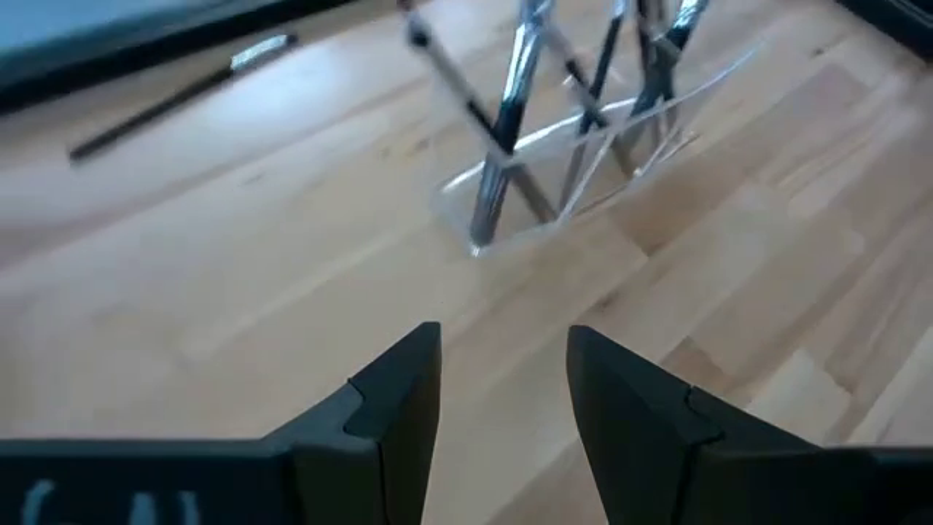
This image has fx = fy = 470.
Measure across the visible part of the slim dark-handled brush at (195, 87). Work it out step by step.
Physical size ≈ 14.9 cm
Endpoints: (69, 155), (295, 35)
Size in the image = √((295 − 69)² + (155 − 35)²) = 256 px
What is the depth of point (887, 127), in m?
0.360
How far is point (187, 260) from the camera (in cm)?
23.2
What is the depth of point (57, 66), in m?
0.259
